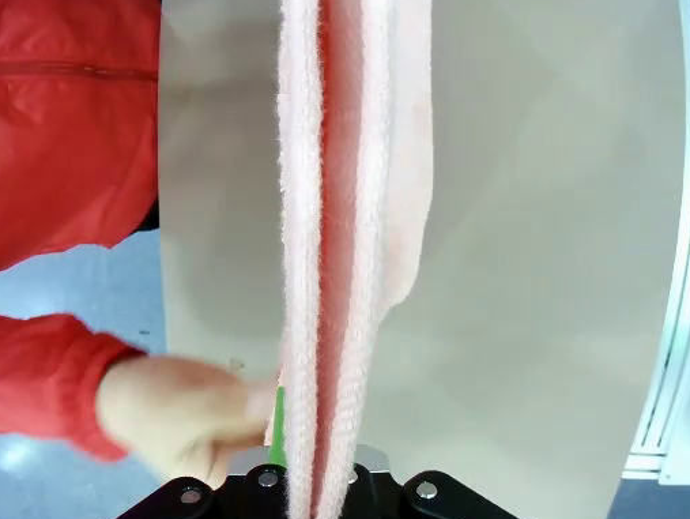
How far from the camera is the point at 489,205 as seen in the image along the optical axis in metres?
0.491

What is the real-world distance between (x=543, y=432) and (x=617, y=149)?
324mm

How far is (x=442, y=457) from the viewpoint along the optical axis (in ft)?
1.817

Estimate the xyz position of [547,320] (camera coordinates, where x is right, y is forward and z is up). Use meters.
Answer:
(0.218, 0.497, -0.063)

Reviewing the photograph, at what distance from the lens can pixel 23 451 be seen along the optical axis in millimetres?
2043

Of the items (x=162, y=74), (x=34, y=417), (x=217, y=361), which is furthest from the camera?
(x=217, y=361)

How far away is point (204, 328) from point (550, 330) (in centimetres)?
40.9

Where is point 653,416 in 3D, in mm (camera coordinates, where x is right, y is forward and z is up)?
(471, 618, -227)

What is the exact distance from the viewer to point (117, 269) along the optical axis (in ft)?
5.455

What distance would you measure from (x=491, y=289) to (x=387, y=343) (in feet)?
0.428

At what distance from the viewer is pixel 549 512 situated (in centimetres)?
53.5

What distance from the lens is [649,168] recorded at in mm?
443

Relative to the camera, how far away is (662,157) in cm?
43.8

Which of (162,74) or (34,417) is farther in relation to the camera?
(162,74)

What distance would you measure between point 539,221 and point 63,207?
507mm

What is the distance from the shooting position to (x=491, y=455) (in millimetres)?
539

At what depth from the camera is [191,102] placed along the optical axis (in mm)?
544

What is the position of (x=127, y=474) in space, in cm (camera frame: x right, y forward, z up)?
(-94.6, 186.8, -93.9)

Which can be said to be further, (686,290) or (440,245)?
(686,290)

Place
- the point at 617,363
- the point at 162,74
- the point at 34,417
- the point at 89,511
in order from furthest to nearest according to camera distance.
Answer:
the point at 89,511
the point at 162,74
the point at 617,363
the point at 34,417

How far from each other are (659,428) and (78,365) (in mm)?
765

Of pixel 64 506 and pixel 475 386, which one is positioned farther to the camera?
pixel 64 506

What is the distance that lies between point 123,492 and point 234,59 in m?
2.070
